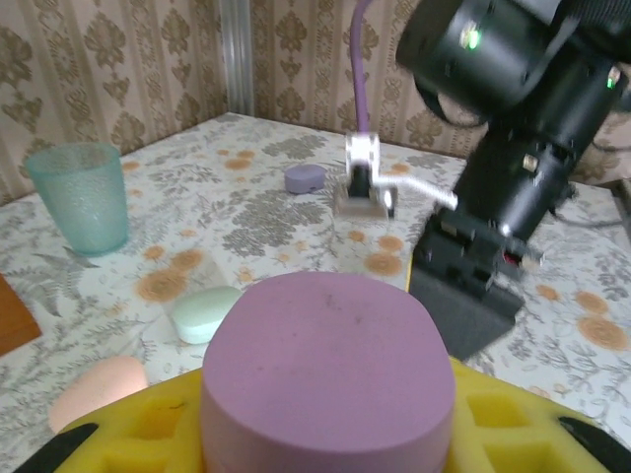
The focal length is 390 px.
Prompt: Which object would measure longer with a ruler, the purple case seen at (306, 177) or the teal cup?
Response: The teal cup

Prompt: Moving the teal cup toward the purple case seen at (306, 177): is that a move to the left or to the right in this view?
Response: Right

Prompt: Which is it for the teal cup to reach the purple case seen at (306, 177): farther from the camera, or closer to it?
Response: Farther

